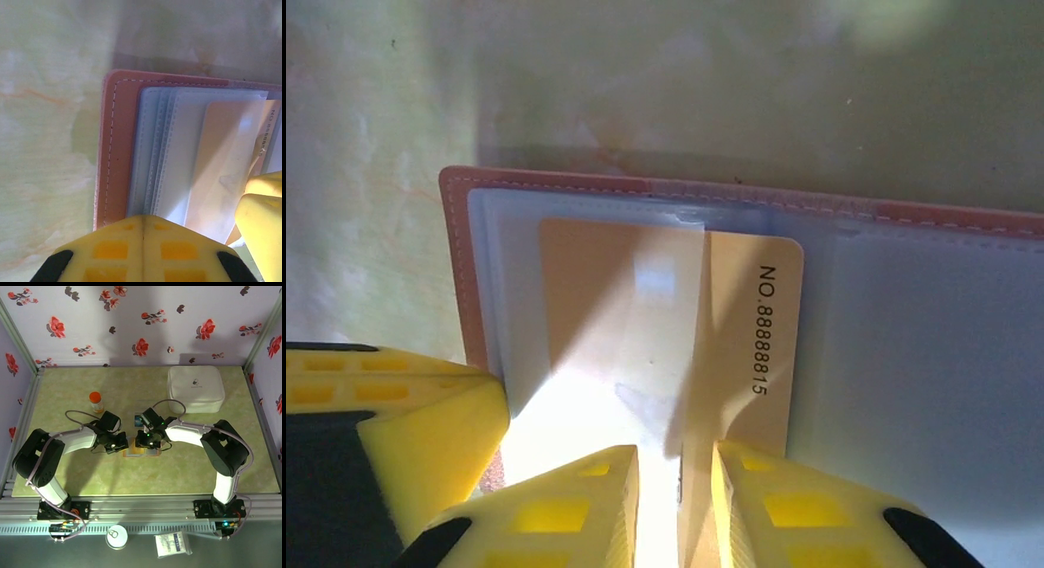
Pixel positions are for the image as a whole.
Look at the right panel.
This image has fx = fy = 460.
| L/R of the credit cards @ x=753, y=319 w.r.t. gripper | right |
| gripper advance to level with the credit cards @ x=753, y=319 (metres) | 0.009 |
